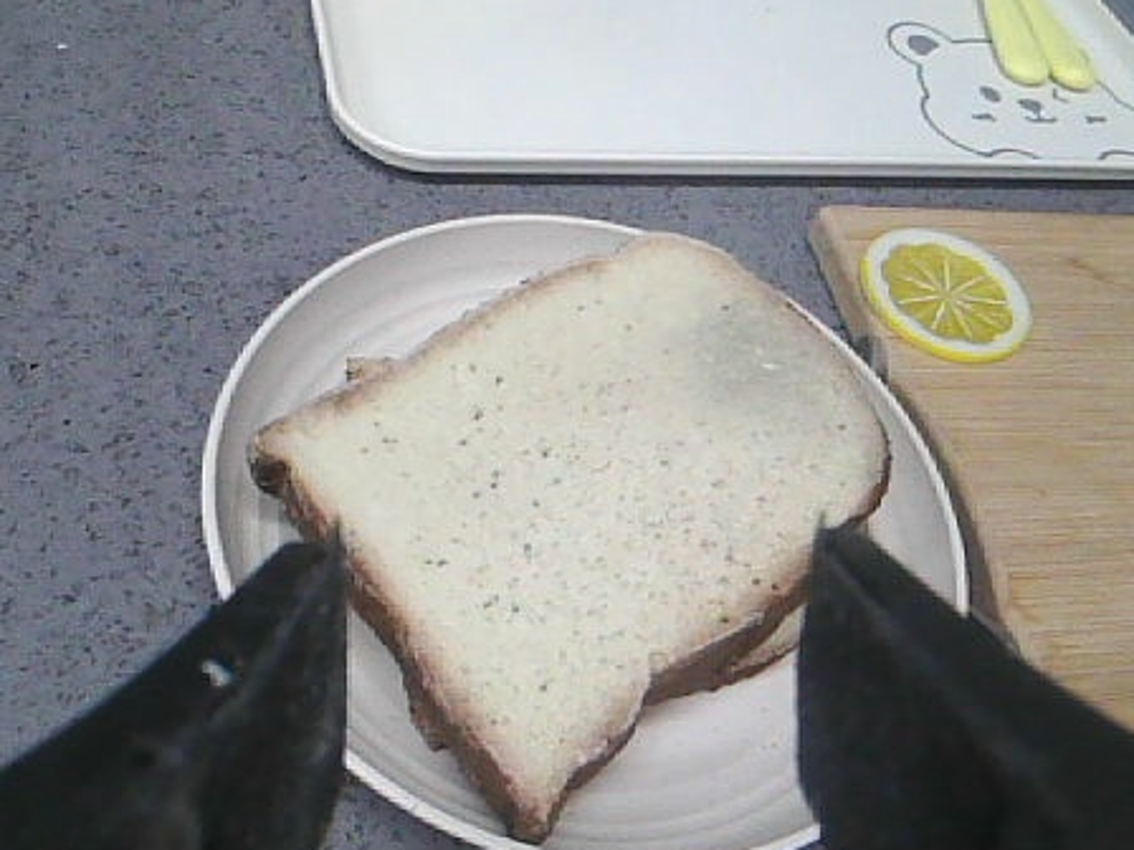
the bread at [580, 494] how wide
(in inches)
5.4 in
